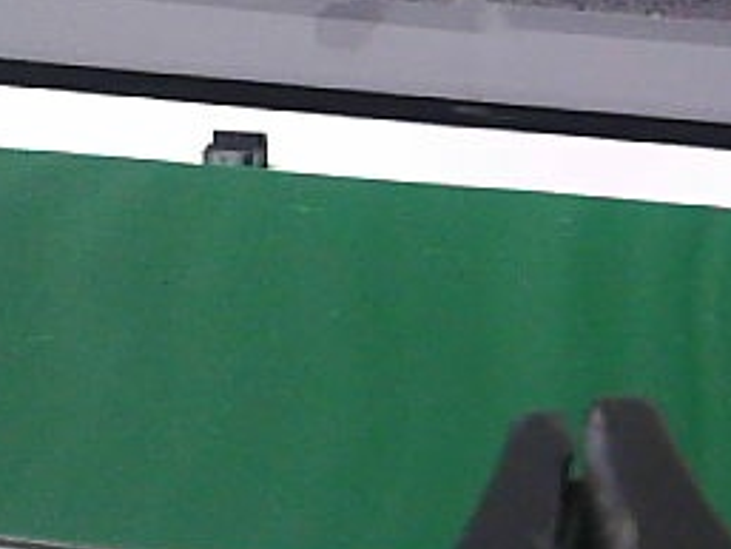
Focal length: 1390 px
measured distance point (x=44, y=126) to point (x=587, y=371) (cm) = 34.0
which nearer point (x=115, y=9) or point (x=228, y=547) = point (x=228, y=547)
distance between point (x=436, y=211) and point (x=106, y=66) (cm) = 28.5
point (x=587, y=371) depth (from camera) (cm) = 31.6
